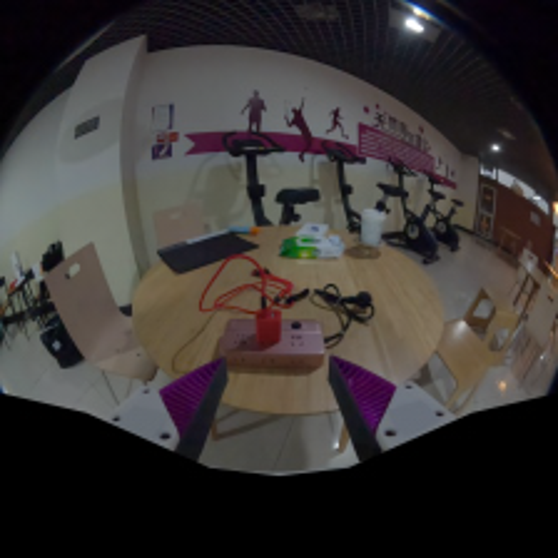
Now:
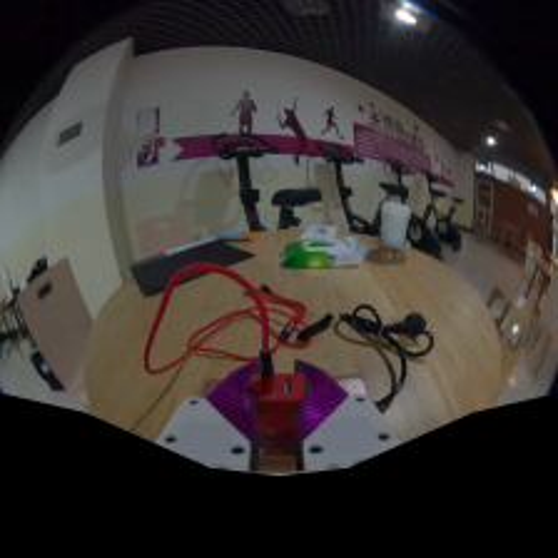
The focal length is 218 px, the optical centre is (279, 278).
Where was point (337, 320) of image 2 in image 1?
[312, 293]
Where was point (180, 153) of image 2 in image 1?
[192, 147]
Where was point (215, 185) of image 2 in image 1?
[224, 179]
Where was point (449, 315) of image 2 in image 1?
[400, 298]
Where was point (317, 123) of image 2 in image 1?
[323, 122]
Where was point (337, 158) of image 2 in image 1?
[340, 157]
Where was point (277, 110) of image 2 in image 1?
[285, 110]
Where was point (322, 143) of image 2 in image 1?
[327, 142]
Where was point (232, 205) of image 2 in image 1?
[240, 198]
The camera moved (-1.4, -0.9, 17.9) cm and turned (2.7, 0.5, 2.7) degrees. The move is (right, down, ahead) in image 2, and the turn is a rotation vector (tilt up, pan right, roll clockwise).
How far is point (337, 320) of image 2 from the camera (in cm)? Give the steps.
Same point in image 1: (312, 293)
Lens distortion: small
With the camera's turn undone = (312, 293) rotated by (-2.7, -0.5, -2.7) degrees = (311, 302)
Shift in x = 311 - 337 = -26 px
Pixels from centre = 311 - 279 = 32 px
Depth = (focal length * move right - pixels from centre * move ahead) / shift = (218 * (-1.4) - 32 * 17.9) / (-26) = (-305.2 - 572.8) / (-26) = -878 / (-26) = 33.8 cm
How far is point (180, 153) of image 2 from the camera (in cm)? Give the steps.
Same point in image 1: (192, 147)
Lens distortion: too large to triangulate
Depth: about 156.1 cm
